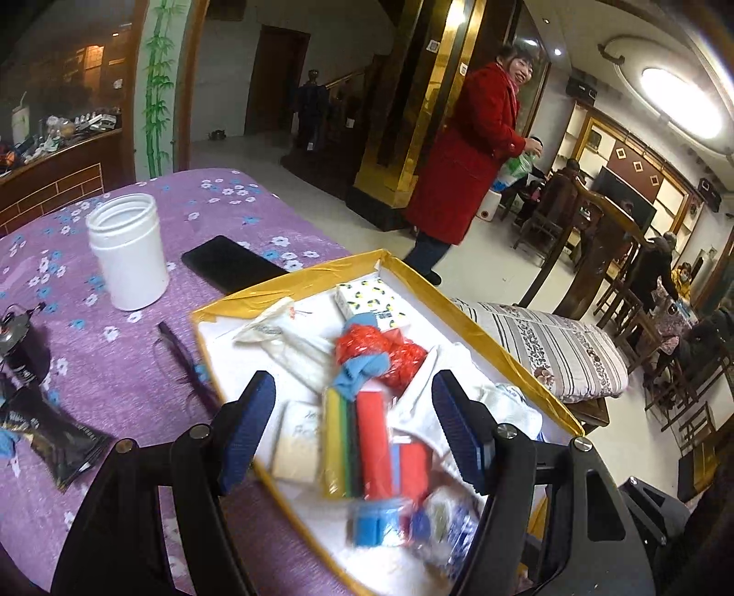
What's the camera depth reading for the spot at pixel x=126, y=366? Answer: Looks like 184mm.
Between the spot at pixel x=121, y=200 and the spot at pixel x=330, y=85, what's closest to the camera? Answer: The closer one is the spot at pixel x=121, y=200.
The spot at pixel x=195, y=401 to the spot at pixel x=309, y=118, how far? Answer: 2946mm
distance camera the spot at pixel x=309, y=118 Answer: 2397mm, roughly.
